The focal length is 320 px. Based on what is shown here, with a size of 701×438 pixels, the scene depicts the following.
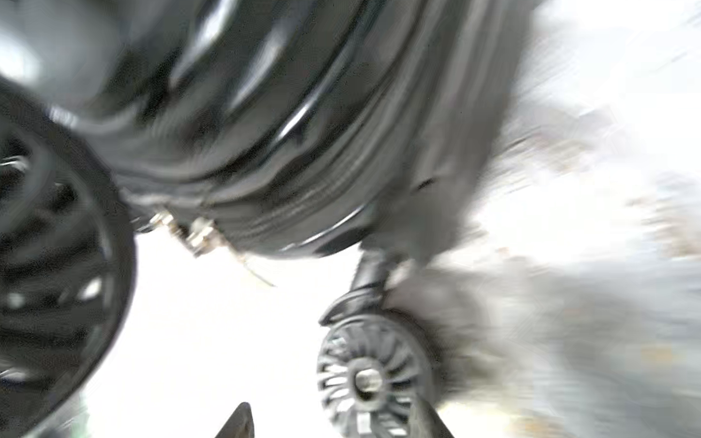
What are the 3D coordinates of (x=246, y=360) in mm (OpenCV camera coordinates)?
(-78, 99, 233)

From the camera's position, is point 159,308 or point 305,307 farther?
point 159,308

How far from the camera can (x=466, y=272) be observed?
16.2 cm

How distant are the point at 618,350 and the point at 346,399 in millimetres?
112

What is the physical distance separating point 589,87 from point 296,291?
7.62 inches

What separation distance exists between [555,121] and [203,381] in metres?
0.288

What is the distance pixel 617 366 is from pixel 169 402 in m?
0.315

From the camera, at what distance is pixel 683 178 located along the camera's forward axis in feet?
0.423

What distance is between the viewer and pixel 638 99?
14.5cm

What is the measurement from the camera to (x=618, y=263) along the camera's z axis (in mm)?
131

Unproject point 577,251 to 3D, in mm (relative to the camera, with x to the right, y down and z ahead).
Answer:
(96, 13, 140)

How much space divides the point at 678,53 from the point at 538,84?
50 mm

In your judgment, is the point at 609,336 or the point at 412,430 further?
the point at 609,336

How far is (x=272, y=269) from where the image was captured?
0.800 feet

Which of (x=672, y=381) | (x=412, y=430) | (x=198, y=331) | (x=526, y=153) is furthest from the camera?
(x=198, y=331)

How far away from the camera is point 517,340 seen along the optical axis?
0.142 m

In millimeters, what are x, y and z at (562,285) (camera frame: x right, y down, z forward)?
(90, 27, 139)

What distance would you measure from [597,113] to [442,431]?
0.148 m

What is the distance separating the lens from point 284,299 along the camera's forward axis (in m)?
0.229

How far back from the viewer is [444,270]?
0.554ft

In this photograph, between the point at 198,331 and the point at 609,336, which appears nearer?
the point at 609,336

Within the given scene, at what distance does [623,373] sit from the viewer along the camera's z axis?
120mm

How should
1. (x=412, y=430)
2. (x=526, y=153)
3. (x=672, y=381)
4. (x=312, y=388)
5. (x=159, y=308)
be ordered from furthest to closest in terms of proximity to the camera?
(x=159, y=308)
(x=312, y=388)
(x=526, y=153)
(x=672, y=381)
(x=412, y=430)
